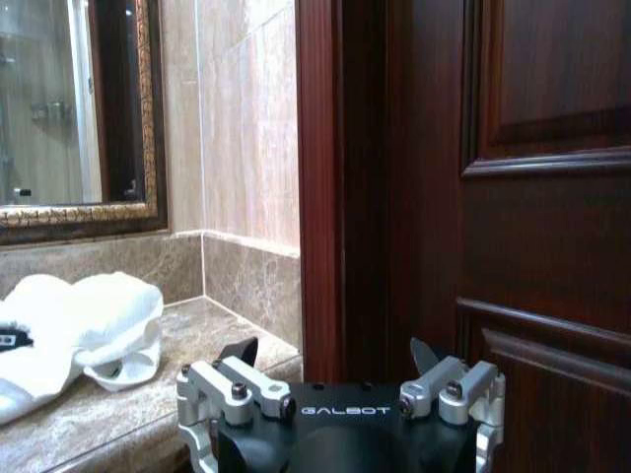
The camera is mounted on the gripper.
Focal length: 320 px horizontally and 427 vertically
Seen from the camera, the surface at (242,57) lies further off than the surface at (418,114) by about 6.5 in.
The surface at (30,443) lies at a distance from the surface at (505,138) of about 23.1 in.
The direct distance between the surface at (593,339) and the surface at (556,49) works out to 9.1 in.
